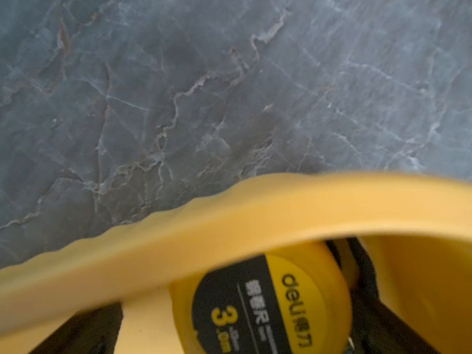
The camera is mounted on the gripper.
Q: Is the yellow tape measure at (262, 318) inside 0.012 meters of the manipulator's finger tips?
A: no
